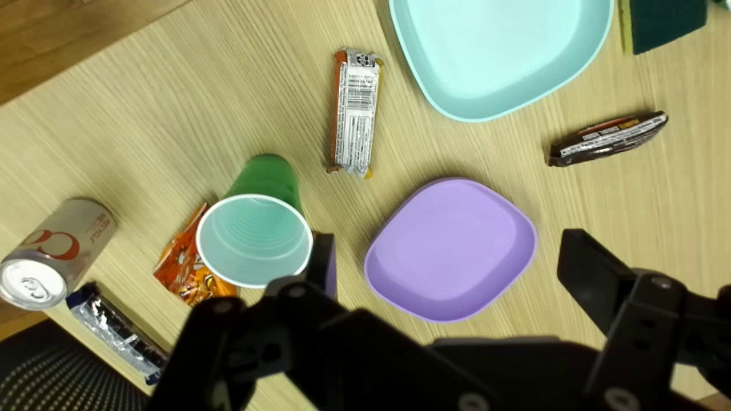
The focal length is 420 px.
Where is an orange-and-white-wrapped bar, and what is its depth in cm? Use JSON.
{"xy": [357, 111], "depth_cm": 39.3}
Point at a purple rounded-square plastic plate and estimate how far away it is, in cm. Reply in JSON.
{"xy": [451, 246], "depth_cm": 51.4}
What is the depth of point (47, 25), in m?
0.984
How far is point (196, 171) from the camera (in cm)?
43.0
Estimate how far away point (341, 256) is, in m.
0.504
